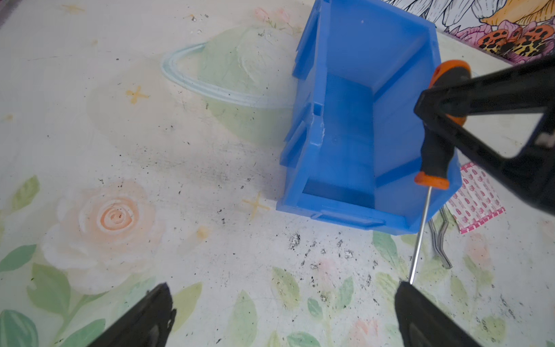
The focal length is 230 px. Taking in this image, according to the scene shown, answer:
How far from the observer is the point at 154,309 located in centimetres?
8.5

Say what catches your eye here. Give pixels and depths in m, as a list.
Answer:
- pink patterned packet [474, 200]: 0.358 m
- screwdriver [434, 155]: 0.159 m

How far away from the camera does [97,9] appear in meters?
0.301

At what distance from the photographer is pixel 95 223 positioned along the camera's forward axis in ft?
0.751

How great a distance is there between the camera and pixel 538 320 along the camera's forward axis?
31.7 cm

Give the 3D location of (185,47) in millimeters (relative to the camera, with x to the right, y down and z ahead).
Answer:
(-125, -160, 313)

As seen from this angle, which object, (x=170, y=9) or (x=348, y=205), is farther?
(x=170, y=9)

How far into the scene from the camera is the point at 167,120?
0.277 metres

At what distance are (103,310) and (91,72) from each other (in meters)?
0.241

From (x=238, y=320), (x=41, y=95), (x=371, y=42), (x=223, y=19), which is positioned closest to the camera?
(x=238, y=320)

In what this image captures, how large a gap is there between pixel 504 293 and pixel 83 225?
53.0 cm

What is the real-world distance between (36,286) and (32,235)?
42 mm

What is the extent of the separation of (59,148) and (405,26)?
0.418m

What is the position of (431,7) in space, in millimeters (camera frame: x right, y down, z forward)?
(332, -332, 469)

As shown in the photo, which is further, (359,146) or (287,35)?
(287,35)

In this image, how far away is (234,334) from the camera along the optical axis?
22.7 cm

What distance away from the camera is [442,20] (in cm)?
48.7

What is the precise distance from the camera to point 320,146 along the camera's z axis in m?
0.185
